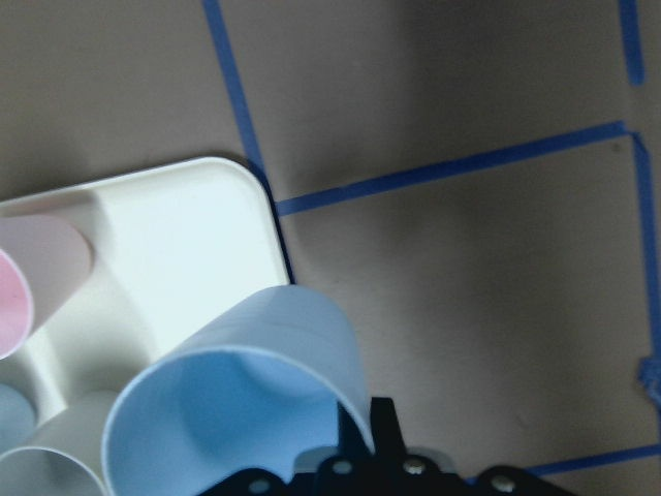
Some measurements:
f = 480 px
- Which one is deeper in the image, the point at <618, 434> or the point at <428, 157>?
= point at <618, 434>
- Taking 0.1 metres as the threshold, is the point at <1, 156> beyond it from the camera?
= Yes.
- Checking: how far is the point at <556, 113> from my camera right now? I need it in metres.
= 0.296
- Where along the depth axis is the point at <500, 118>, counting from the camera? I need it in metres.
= 0.298
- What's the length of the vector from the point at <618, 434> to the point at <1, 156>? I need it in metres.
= 0.477
